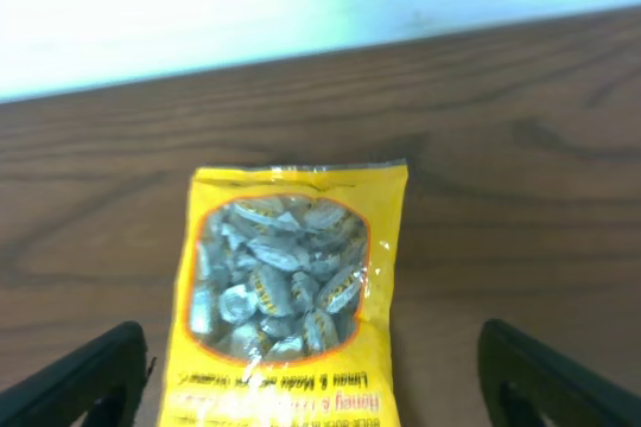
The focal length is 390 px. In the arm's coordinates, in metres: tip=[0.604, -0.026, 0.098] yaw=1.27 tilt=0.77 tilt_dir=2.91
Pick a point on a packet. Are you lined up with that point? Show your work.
Packet: pixel (279, 354)
Where the gripper would land if lowered vertically: (317, 350)
Error right in the image ≈ -0.015 m
Error up in the image ≈ -0.002 m
Image right, in the arm's axes = (cos(yaw), sin(yaw)) = (cos(1.27), sin(1.27)) = (0.296, 0.955)
Image up, in the arm's axes = (-sin(yaw), cos(yaw)) = (-0.955, 0.296)
Move = error right × image right + error up × image up = -0.015 × (0.296, 0.955) + (-0.002) × (-0.955, 0.296) = (-0.003, -0.015) m
Goal = tip + move = (0.604, -0.026) + (-0.003, -0.015) = (0.601, -0.041) m
Length of the move = √((-0.003)² + (-0.015)²) = 0.015 m
Lined up (within 0.02 m)? 0.015 < 0.02, so yes
